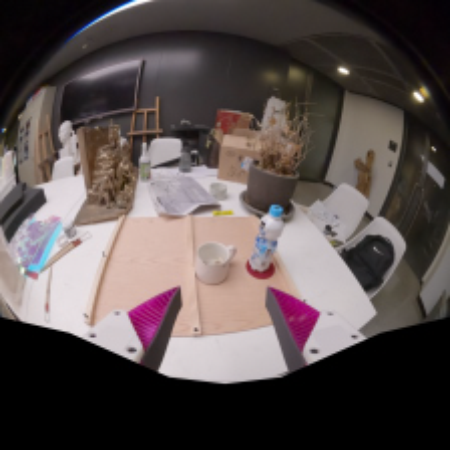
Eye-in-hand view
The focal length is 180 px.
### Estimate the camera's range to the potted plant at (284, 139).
67.9cm or so.

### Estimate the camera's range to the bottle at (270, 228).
40.5cm or so.

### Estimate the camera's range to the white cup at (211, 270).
41.2cm or so.

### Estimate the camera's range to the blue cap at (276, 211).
39.3cm or so.

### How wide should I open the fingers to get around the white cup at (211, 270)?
It measures about 7.7cm.

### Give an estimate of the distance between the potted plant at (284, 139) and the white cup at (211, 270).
My estimate is 62.3cm.

